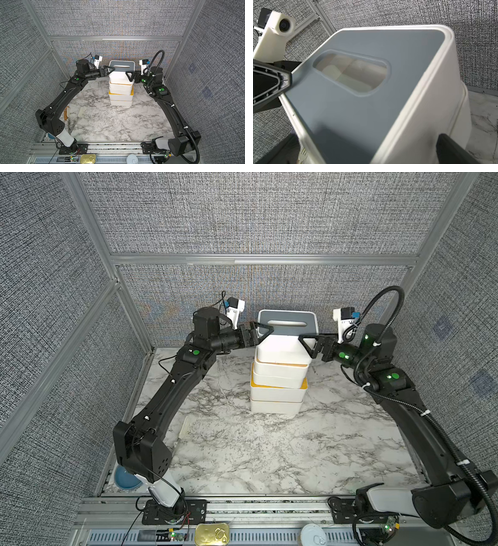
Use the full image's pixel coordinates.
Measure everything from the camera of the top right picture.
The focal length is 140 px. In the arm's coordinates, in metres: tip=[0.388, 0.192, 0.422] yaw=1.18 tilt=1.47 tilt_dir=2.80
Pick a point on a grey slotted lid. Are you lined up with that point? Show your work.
Grey slotted lid: at (367, 92)
Spot straight below the gripper: (369, 143)
Gap right in the image ≈ 0.006 m
Gap up in the image ≈ 0.028 m
Image right, in the arm's axes = (cos(yaw), sin(yaw)) = (cos(1.18), sin(1.18)) = (0.381, 0.925)
Image up, in the arm's axes = (-sin(yaw), cos(yaw)) = (-0.925, 0.381)
Move = gap right * image right + gap up * image up = 0.006 * (0.381, 0.925) + 0.028 * (-0.925, 0.381) = (-0.024, 0.016) m
Goal = tip + move = (0.388, 0.192) + (-0.024, 0.016) = (0.364, 0.208) m
Length of the move = sqrt((-0.024)^2 + 0.016^2) = 0.029 m
Lined up (within 0.02 m)? 0.029 >= 0.02, so no
